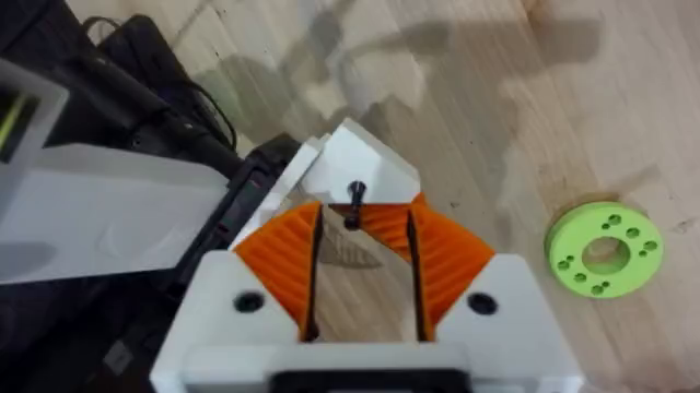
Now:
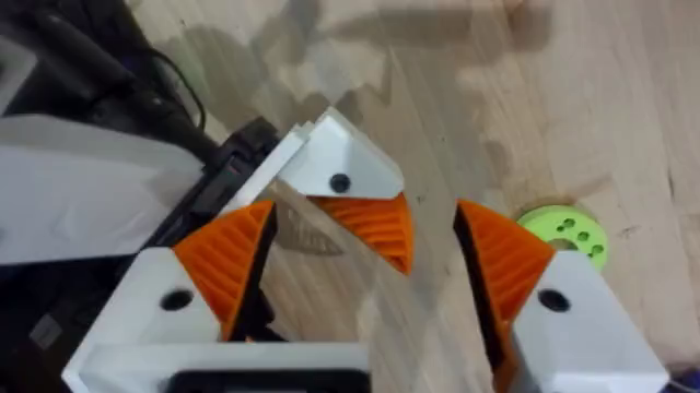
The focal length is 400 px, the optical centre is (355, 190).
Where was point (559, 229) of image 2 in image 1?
[604, 227]
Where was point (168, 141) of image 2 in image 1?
[202, 159]
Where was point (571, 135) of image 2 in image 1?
[608, 128]
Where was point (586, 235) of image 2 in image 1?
[636, 231]
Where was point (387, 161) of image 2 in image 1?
[408, 162]
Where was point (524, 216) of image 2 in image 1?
[565, 215]
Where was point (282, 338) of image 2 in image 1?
hidden
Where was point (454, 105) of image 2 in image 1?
[480, 108]
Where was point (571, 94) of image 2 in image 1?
[603, 85]
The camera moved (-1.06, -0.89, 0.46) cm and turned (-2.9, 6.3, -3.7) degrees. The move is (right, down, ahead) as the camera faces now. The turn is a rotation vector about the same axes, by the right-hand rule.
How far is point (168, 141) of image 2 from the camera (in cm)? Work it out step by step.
In image 1: (202, 159)
Lens distortion: small
Corrected for the turn = (202, 159) rotated by (2.9, -6.3, 3.7) degrees = (151, 125)
Parallax in x = 151 - 168 = -17 px
Pixels from centre = 151 - 355 = -204 px
Depth = (focal length * move right - pixels from centre * move ahead) / parallax = (400 * (-1.06) - (-204) * 0.46) / (-17) = (-424 - (-93.84)) / (-17) = -330.16 / (-17) = 19.4 cm
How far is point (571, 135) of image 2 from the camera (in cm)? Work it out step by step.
In image 1: (608, 128)
Lens distortion: small
Corrected for the turn = (608, 128) rotated by (2.9, -6.3, 3.7) degrees = (556, 126)
Parallax in x = 556 - 571 = -15 px
Pixels from centre = 556 - 355 = 201 px
Depth = (focal length * move right - pixels from centre * move ahead) / parallax = (400 * (-1.06) - 201 * 0.46) / (-15) = (-424 - 92.46) / (-15) = -516.46 / (-15) = 34.4 cm
